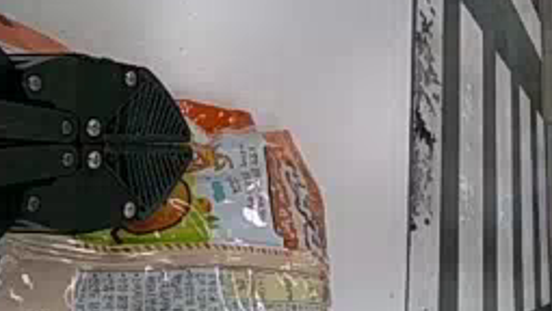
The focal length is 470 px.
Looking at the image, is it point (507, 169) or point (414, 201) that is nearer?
point (414, 201)

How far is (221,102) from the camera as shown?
0.298 metres

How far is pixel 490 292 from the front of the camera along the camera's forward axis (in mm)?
3284

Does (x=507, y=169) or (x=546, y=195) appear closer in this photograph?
(x=507, y=169)

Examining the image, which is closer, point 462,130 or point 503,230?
point 462,130

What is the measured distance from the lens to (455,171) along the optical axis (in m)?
2.831

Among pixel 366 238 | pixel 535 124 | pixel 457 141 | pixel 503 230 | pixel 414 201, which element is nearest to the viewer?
pixel 366 238

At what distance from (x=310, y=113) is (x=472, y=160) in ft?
9.999

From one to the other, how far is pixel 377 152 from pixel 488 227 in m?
3.290

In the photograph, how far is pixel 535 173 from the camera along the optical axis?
15.959 ft

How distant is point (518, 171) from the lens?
423.6 centimetres

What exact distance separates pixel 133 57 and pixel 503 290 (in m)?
3.981

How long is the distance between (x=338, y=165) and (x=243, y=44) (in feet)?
0.456

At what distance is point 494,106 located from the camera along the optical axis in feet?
12.111

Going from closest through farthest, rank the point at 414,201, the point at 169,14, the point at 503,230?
the point at 169,14
the point at 414,201
the point at 503,230

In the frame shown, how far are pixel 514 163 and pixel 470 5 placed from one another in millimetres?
1622

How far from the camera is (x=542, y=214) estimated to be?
502.4 cm

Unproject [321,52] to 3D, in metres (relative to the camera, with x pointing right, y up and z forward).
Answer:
(0.039, 0.086, 0.389)

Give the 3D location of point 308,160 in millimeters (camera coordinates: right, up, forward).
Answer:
(26, -4, 365)

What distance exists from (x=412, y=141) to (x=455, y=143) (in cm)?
68.8

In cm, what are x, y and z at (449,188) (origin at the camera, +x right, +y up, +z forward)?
(103.8, -20.3, 272.0)

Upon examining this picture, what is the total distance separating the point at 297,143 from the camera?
1.170 ft

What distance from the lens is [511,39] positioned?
4338 millimetres
